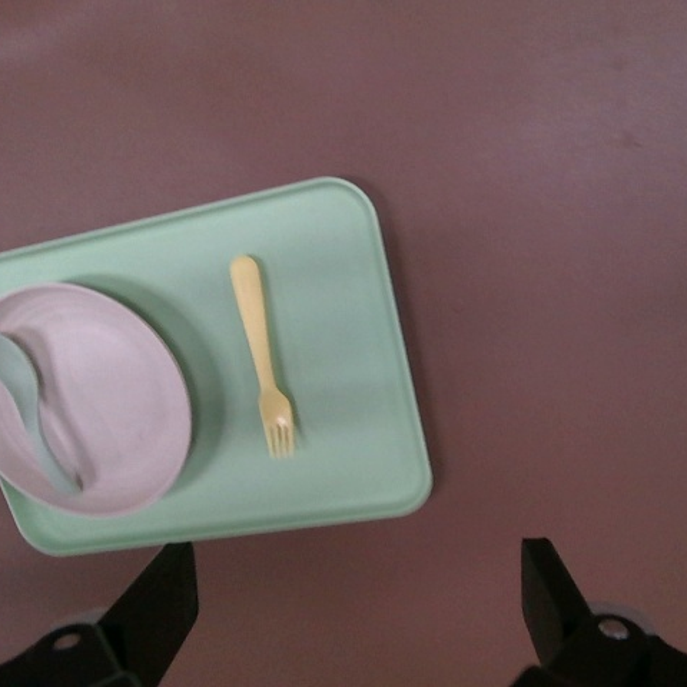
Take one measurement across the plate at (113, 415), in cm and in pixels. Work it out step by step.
Actual size ~ 19.7 cm
Edge pixels: (13, 292), (136, 509)
Apparent size = sqrt((136 - 13)**2 + (509 - 292)**2) = 249 px
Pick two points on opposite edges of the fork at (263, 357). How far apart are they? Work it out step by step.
Actual size ~ 16.1 cm
Edge pixels: (240, 257), (286, 455)
Apparent size = sqrt((286 - 240)**2 + (455 - 257)**2) = 203 px
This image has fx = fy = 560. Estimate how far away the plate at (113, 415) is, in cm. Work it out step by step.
Depth = focal length * actual size / apparent size = 560 * 19.7 / 249 = 44.3 cm
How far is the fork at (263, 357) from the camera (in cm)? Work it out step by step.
Depth = focal length * actual size / apparent size = 560 * 16.1 / 203 = 44.4 cm
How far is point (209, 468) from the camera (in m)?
0.462
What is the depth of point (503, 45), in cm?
35.5
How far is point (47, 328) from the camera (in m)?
0.440
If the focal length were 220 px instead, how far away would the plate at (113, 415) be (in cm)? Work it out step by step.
Depth = focal length * actual size / apparent size = 220 * 19.7 / 249 = 17.4 cm
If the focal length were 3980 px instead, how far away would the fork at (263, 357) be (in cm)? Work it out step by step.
Depth = focal length * actual size / apparent size = 3980 * 16.1 / 203 = 315.7 cm
